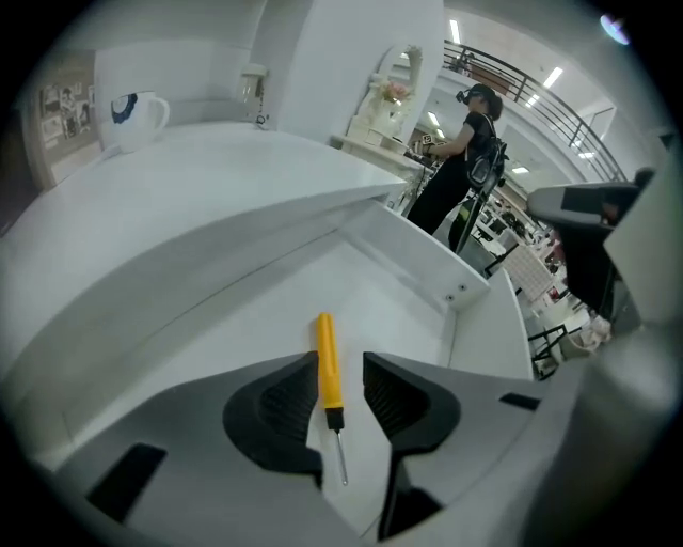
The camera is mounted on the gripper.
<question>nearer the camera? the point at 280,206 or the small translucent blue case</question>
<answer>I don't see the small translucent blue case anywhere in the frame.</answer>
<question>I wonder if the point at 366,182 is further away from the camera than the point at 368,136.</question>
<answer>no</answer>
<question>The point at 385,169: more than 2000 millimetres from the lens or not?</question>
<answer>no</answer>
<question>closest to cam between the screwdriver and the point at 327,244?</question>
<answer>the screwdriver</answer>
